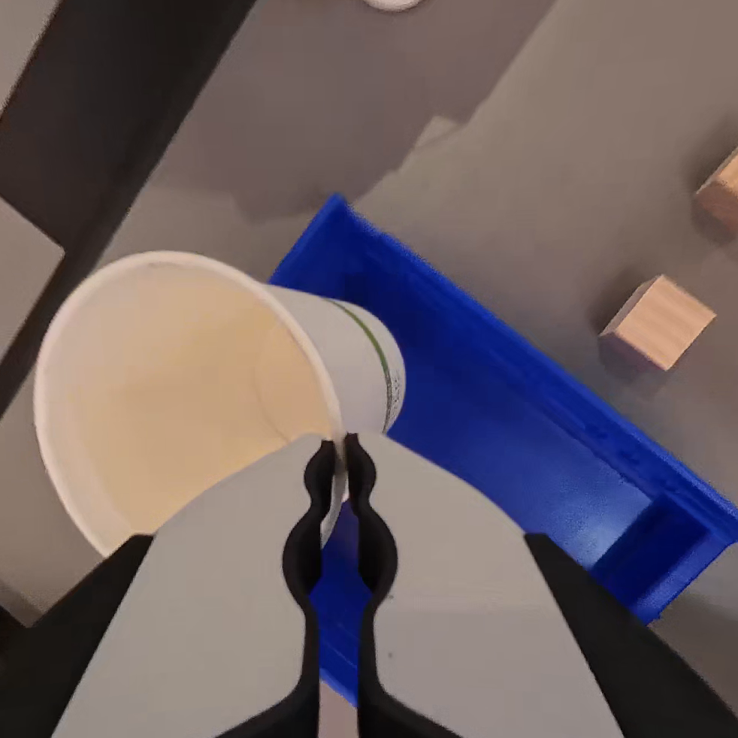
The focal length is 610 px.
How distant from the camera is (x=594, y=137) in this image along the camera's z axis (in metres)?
0.415

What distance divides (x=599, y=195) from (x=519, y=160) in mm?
55

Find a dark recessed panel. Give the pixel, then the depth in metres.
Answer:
[109,74], 0.460 metres

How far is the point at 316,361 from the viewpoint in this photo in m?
0.130

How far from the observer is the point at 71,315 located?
0.459ft

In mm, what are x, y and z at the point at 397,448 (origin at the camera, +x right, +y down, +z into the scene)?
(5, 16, 117)

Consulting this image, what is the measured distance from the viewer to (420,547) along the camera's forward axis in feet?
0.293

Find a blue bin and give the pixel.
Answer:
(523, 424)

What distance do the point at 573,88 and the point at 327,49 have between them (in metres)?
0.159

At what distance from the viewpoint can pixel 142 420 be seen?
0.160m

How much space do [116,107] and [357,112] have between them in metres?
0.171

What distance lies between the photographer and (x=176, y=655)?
0.068 m

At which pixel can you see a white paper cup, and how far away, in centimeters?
(187,385), 16.7 centimeters

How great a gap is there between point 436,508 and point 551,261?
345 millimetres

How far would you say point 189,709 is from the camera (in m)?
0.061

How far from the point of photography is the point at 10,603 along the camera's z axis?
46.0 centimetres

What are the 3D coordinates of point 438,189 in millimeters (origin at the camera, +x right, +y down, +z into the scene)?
(43, -110, 427)
